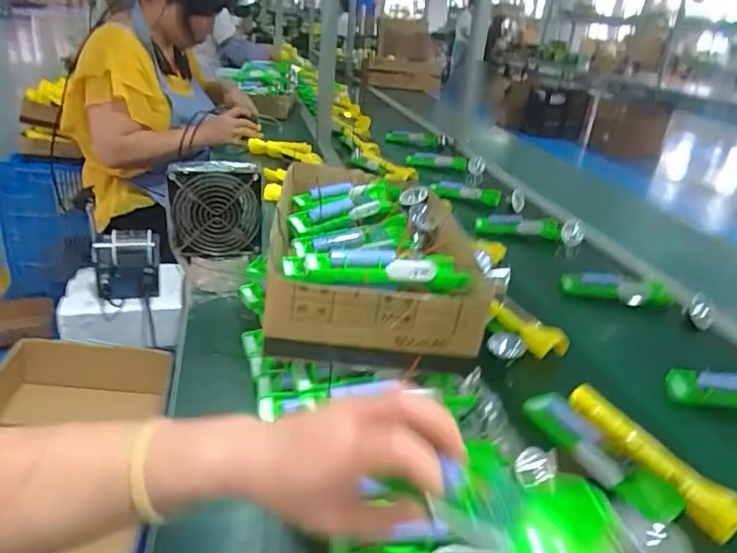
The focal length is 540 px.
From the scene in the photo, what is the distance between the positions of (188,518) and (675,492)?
426mm

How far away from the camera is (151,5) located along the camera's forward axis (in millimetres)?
1524

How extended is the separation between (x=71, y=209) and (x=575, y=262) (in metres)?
1.654

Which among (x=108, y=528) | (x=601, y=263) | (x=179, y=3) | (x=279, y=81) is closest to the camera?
(x=108, y=528)

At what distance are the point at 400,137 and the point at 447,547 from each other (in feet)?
5.254

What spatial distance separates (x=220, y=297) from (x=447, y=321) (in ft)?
1.297

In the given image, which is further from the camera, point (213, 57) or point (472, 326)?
point (213, 57)

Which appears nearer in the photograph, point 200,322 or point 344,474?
point 344,474

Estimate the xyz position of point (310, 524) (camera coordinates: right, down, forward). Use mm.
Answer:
(-32, 137, 301)

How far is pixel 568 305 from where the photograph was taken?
3.018ft

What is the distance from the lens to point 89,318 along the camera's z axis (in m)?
1.066

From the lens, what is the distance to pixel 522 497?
0.297 meters

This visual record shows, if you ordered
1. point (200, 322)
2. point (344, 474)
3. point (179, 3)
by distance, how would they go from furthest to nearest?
point (179, 3) > point (200, 322) > point (344, 474)

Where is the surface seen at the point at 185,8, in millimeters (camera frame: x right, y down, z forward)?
(-471, -690, 1391)

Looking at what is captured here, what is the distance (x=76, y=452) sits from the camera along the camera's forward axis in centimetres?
33.4

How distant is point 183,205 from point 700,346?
0.796m

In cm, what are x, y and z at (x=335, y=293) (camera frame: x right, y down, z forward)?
(-3.0, 1.5, 48.6)

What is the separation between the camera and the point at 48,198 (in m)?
1.907

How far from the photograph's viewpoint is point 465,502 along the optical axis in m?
0.300

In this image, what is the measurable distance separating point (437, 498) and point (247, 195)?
54.7 centimetres

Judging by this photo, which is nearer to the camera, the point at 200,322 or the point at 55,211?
the point at 200,322

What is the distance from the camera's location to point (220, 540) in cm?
42.5

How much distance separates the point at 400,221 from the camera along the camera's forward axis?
0.765 m
